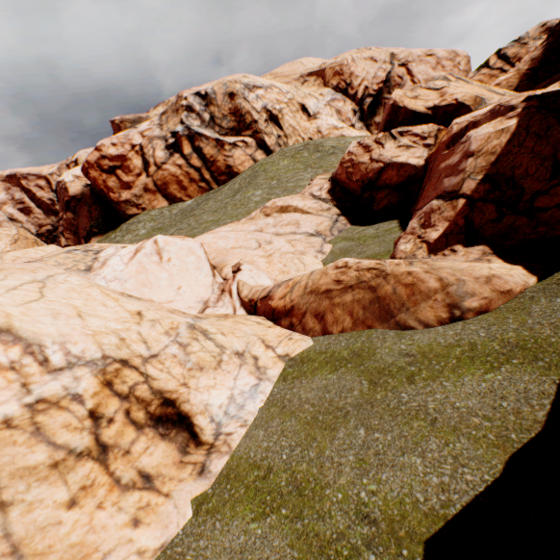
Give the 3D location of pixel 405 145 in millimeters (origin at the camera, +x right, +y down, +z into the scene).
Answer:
(6811, -7300, 16306)

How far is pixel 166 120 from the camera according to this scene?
43.0 m

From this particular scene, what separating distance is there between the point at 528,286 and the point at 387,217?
11.0 metres

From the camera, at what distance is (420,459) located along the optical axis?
434 centimetres

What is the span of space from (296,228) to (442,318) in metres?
11.7

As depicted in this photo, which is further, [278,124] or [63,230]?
[63,230]

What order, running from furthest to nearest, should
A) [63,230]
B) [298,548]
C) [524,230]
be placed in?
[63,230]
[524,230]
[298,548]

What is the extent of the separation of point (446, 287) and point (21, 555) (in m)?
8.38

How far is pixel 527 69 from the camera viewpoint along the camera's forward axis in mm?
28156

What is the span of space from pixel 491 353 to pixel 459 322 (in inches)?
45.0

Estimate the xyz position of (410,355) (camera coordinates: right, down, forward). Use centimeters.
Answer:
(264, 151, 621)

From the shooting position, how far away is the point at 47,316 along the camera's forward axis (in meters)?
5.93

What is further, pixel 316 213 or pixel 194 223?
pixel 194 223

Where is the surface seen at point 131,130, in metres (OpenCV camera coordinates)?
(-21.04, -21.28, 43.43)

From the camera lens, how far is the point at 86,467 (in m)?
4.99

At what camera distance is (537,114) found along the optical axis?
930cm

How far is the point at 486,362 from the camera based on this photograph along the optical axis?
5.19 m

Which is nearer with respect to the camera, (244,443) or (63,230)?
(244,443)

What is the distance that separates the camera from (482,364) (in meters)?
5.20

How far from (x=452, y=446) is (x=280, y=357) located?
464cm

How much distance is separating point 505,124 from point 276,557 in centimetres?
1295

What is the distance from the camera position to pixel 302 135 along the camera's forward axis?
156 feet

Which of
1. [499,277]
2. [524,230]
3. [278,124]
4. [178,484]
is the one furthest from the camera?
[278,124]
